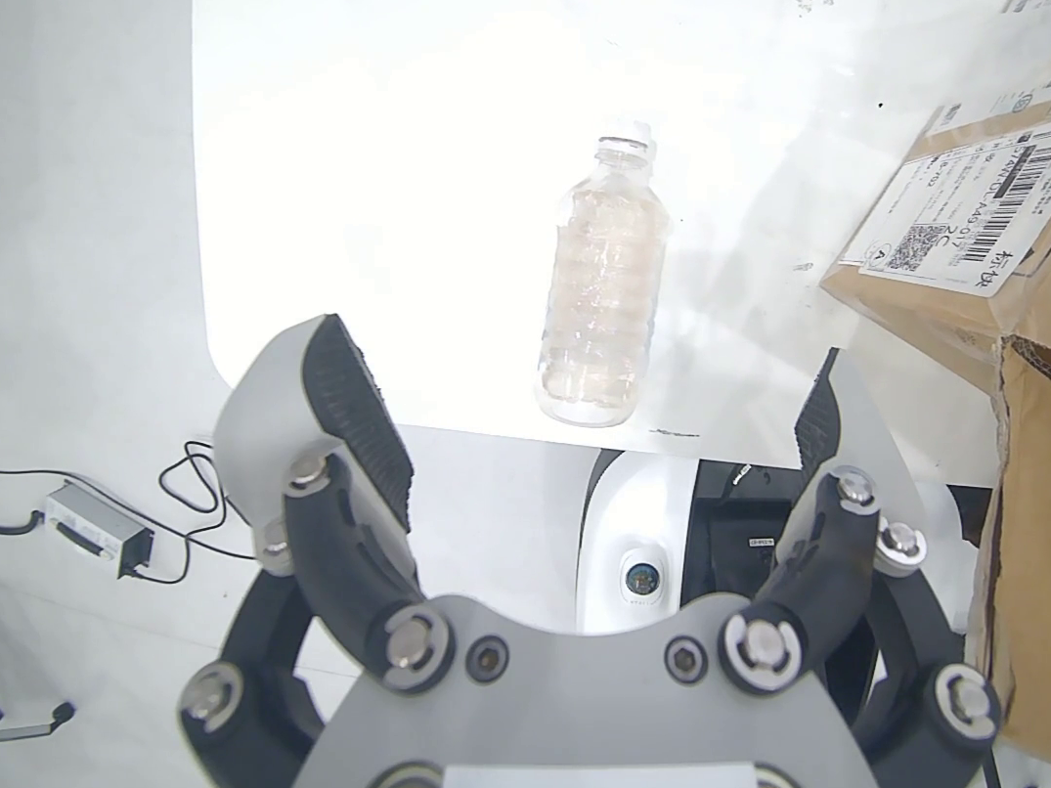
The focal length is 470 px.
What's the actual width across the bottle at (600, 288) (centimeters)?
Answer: 6.5 centimeters
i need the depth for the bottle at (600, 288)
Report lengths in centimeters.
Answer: 27.1 centimeters
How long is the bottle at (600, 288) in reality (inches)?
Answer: 7.9 inches
